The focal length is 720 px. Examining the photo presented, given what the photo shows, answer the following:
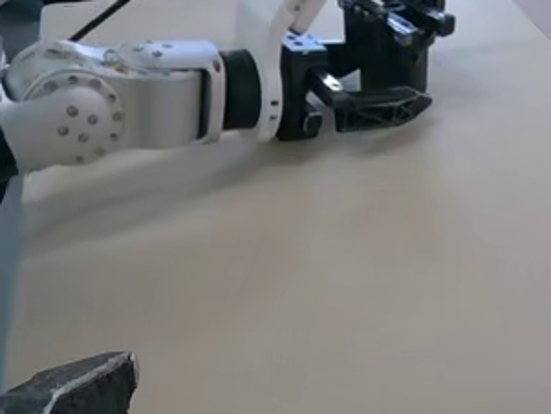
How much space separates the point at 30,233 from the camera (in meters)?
0.439

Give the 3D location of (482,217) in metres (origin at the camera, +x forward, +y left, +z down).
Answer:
(0.410, -0.120, 0.006)

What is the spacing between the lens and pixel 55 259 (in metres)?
0.419

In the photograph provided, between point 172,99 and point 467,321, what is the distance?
0.666ft

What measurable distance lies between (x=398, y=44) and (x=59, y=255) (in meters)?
0.243

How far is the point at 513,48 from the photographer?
1.821 feet

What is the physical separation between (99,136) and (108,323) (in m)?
0.102

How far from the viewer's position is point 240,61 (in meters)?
0.440

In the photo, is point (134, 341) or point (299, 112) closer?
point (134, 341)

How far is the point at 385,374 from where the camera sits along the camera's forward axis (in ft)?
1.070

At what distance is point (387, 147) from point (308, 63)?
7.3 centimetres

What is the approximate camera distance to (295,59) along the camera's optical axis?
1.482 feet

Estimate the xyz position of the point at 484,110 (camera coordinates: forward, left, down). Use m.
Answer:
(0.492, -0.144, -0.065)

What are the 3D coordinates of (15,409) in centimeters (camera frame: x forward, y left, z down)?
(7.5, 2.7, 2.1)

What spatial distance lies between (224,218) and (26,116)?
120mm

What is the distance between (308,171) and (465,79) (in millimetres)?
151

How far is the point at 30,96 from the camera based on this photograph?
1.280 ft

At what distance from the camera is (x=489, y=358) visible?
1.071ft

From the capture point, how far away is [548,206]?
1.348 feet
